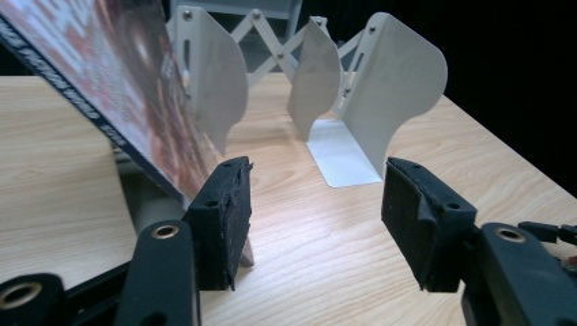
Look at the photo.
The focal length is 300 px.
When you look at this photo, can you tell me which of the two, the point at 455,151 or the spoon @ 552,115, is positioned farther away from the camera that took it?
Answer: This photo doesn't show any spoon.
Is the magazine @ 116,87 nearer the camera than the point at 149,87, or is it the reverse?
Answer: In the depth comparison of the magazine @ 116,87 and the point at 149,87, the closer one is the magazine @ 116,87.
